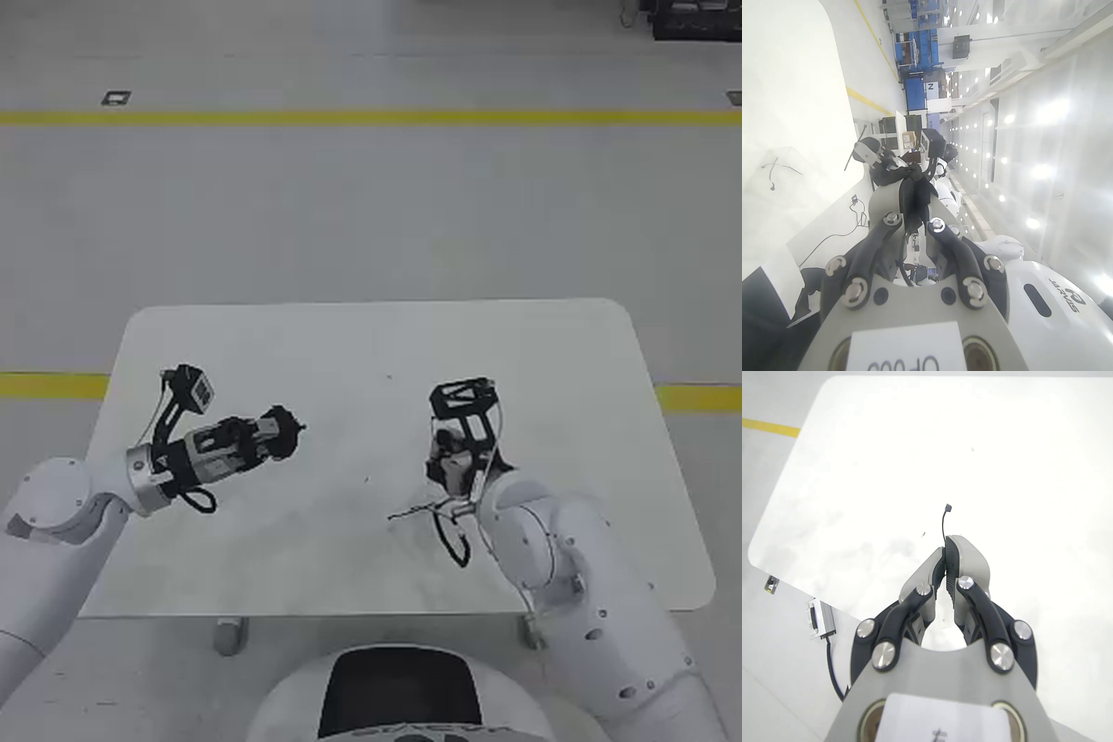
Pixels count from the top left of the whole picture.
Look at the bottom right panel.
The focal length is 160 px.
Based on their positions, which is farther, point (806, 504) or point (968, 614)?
point (806, 504)

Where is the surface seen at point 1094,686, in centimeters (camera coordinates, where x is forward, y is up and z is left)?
(21.4, -18.8, -24.4)

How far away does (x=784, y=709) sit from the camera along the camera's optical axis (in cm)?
130.4

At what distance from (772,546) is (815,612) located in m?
0.88

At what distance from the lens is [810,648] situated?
1.26m

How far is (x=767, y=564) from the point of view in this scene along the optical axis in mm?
460

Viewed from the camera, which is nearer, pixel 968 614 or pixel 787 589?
pixel 968 614

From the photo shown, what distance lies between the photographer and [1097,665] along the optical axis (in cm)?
21.5

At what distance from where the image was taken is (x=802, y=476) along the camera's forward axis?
45.9cm

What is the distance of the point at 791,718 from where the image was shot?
127.8 cm

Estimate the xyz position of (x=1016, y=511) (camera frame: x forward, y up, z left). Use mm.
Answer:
(267, 84, -167)

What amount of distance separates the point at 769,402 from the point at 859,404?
7.763 feet

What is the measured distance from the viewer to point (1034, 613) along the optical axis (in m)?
0.25

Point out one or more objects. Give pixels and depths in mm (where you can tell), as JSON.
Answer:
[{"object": "thin black zip tie", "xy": [948, 508]}, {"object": "white table", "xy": [1023, 458], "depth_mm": 269}]

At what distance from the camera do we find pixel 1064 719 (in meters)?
0.23

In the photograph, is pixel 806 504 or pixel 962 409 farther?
pixel 806 504

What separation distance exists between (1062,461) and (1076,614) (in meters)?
0.27

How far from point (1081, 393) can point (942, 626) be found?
51.4 centimetres
